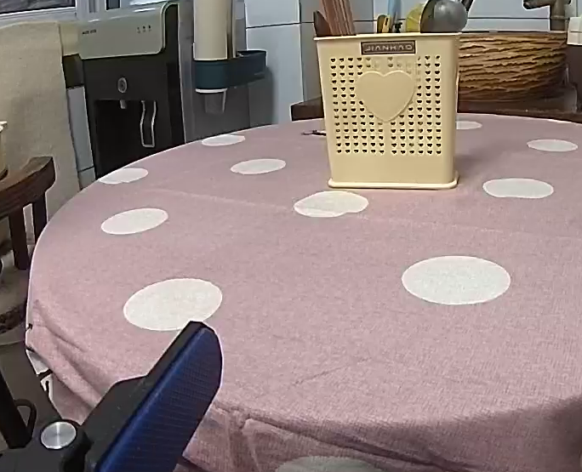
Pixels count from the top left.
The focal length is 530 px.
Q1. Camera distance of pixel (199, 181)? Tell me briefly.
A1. Pixel (199, 181) has a depth from the camera of 618 millimetres.

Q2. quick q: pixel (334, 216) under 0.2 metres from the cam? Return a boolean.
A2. false

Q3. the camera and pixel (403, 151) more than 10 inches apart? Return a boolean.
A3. true

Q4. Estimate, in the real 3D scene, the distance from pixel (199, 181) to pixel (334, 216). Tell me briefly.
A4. Pixel (199, 181) and pixel (334, 216) sit about 215 millimetres from each other.

